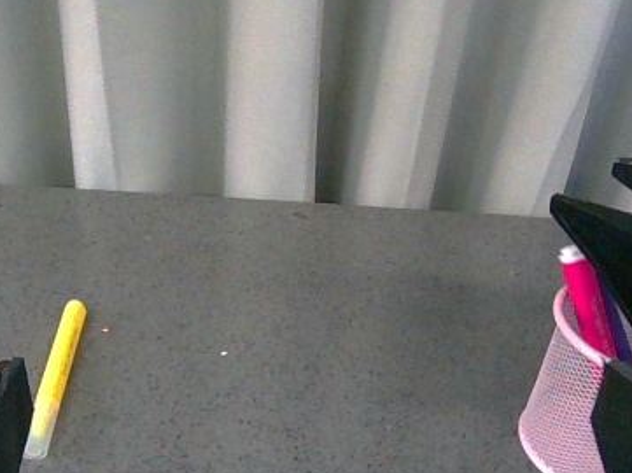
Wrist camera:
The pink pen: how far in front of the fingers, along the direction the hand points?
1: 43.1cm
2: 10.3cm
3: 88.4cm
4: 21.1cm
4
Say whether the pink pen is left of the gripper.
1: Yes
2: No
2
